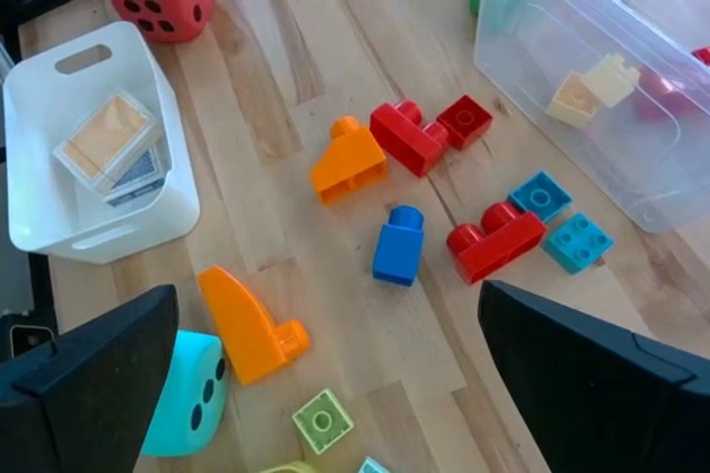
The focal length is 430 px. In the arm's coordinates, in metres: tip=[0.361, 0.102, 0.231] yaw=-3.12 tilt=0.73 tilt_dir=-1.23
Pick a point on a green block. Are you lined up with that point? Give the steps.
Green block: pixel (322, 419)
Spot straight below the gripper: (397, 358)
Offset right in the picture ≈ -0.054 m
Offset up in the picture ≈ -0.043 m
Picture right, in the arm's axes = (cos(yaw), sin(yaw)) = (cos(-3.12), sin(-3.12)) = (-1.000, -0.022)
Picture up, in the arm's axes = (-sin(yaw), cos(yaw)) = (0.022, -1.000)
Move = offset right * picture right + offset up * picture up = -0.054 * (-1.000, -0.022) + (-0.043) * (0.022, -1.000) = (0.053, 0.044) m
Goal = tip + move = (0.361, 0.102) + (0.053, 0.044) = (0.414, 0.146) m
Distance to move = sqrt(0.053^2 + 0.044^2) = 0.069 m
Lined up (within 0.02 m)? 0.069 >= 0.02, so no
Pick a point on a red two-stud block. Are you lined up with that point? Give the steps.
Red two-stud block: pixel (487, 250)
Spot straight below the gripper: (397, 358)
Offset right in the picture ≈ 0.070 m
Offset up in the picture ≈ 0.074 m
Picture right, in the arm's axes = (cos(yaw), sin(yaw)) = (cos(-3.12), sin(-3.12)) = (-1.000, -0.022)
Picture up, in the arm's axes = (-sin(yaw), cos(yaw)) = (0.022, -1.000)
Move = offset right * picture right + offset up * picture up = 0.070 * (-1.000, -0.022) + 0.074 * (0.022, -1.000) = (-0.068, -0.076) m
Goal = tip + move = (0.361, 0.102) + (-0.068, -0.076) = (0.293, 0.026) m
Distance to move = sqrt((-0.068)^2 + (-0.076)^2) = 0.102 m
Lined up (within 0.02 m)? 0.102 >= 0.02, so no
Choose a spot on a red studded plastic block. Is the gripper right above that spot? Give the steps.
Red studded plastic block: pixel (466, 118)
Spot straight below the gripper: (397, 358)
Offset right in the picture ≈ 0.070 m
Offset up in the picture ≈ 0.192 m
Picture right, in the arm's axes = (cos(yaw), sin(yaw)) = (cos(-3.12), sin(-3.12)) = (-1.000, -0.022)
Picture up, in the arm's axes = (-sin(yaw), cos(yaw)) = (0.022, -1.000)
Move = offset right * picture right + offset up * picture up = 0.070 * (-1.000, -0.022) + 0.192 * (0.022, -1.000) = (-0.066, -0.194) m
Goal = tip + move = (0.361, 0.102) + (-0.066, -0.194) = (0.295, -0.092) m
Distance to move = sqrt((-0.066)^2 + (-0.194)^2) = 0.205 m
Lined up (within 0.02 m)? 0.205 >= 0.02, so no
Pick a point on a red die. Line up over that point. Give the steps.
Red die: pixel (171, 20)
Spot straight below the gripper: (397, 358)
Offset right in the picture ≈ -0.198 m
Offset up in the picture ≈ 0.327 m
Picture right, in the arm's axes = (cos(yaw), sin(yaw)) = (cos(-3.12), sin(-3.12)) = (-1.000, -0.022)
Picture up, in the arm's axes = (-sin(yaw), cos(yaw)) = (0.022, -1.000)
Move = offset right * picture right + offset up * picture up = -0.198 * (-1.000, -0.022) + 0.327 * (0.022, -1.000) = (0.205, -0.323) m
Goal = tip + move = (0.361, 0.102) + (0.205, -0.323) = (0.566, -0.221) m
Distance to move = sqrt(0.205^2 + (-0.323)^2) = 0.383 m
Lined up before moving (within 0.02 m)? 0.383 >= 0.02, so no
